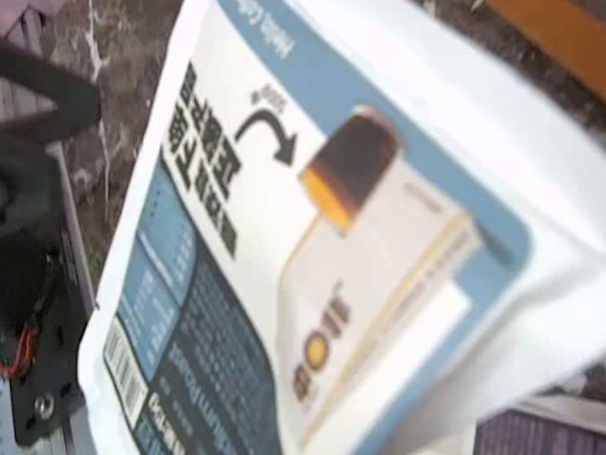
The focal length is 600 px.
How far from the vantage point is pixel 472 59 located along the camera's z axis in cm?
8.0

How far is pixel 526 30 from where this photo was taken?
0.25 metres

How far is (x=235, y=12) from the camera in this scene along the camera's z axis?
4.10 inches

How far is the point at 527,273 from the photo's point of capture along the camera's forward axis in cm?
6.4

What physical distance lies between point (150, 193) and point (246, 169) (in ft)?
0.11

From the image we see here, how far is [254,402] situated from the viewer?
10.0 cm

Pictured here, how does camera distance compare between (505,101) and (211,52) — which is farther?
(211,52)

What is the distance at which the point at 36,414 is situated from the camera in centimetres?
37.8

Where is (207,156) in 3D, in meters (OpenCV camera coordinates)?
(-0.018, -0.013, 0.112)

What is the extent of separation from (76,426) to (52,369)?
0.124 feet

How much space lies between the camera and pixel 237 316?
0.11 m

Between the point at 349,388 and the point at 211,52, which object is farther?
the point at 211,52

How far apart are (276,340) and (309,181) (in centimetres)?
2.4

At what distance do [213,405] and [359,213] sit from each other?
47 millimetres

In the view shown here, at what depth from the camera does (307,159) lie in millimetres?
92

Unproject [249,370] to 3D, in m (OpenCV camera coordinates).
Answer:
(-0.009, 0.022, 0.102)
